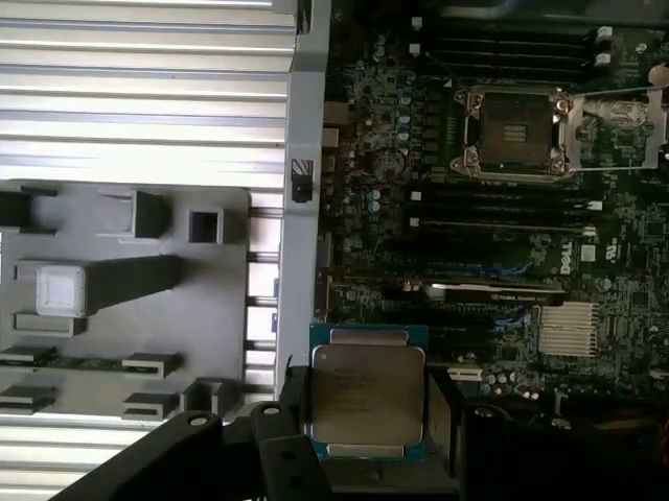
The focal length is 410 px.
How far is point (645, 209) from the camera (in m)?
0.340
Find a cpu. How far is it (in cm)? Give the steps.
Location: (365, 388)
Edges: (366, 457), (369, 325)
Size in pixels = √((369 - 366)² + (457 - 325)²) = 132 px
Physical size ≈ 5.0 cm
Depth = focal length · physical size / size in pixels = 410 · 5.0 / 132 = 15.5 cm
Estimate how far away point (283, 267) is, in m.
0.191
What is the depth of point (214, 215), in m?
0.327
